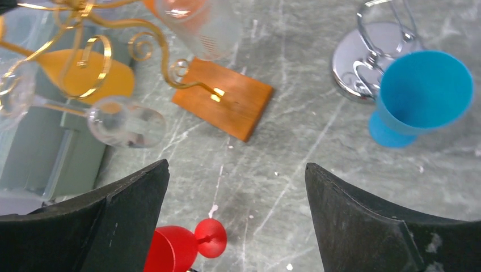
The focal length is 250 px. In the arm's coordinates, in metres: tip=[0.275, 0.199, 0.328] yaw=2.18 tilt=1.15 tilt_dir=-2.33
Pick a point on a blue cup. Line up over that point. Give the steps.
Blue cup: pixel (426, 92)
Where the gripper would land: (317, 184)
Offset right in the picture ≈ 0.152 m
Offset up in the picture ≈ 0.105 m
Picture right, in the arm's axes = (cos(yaw), sin(yaw)) = (cos(2.18), sin(2.18)) = (-0.572, 0.820)
Picture up, in the arm's axes = (-sin(yaw), cos(yaw)) = (-0.820, -0.572)
Move = offset right × picture right + offset up × picture up = 0.152 × (-0.572, 0.820) + 0.105 × (-0.820, -0.572) = (-0.173, 0.065) m
Goal = tip + move = (0.275, 0.199) + (-0.173, 0.065) = (0.102, 0.264) m
Length of the move = √((-0.173)² + 0.065²) = 0.185 m
Lined up to begin with (within 0.02 m)? 0.185 ≥ 0.02, so no
